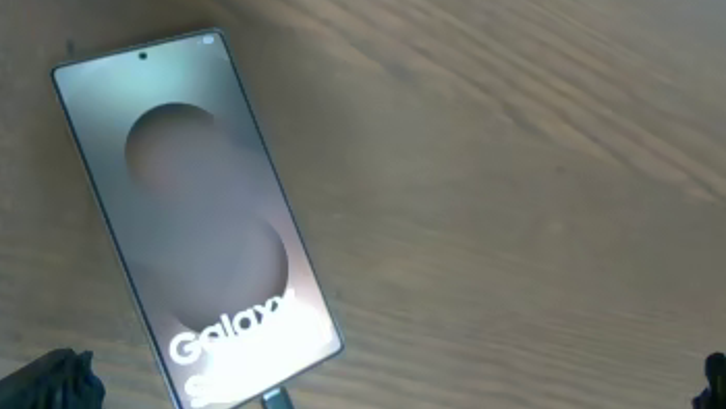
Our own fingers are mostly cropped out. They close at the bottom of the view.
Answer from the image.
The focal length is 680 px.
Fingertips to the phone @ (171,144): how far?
approximately 23 cm

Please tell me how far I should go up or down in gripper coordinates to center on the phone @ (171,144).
5 cm down

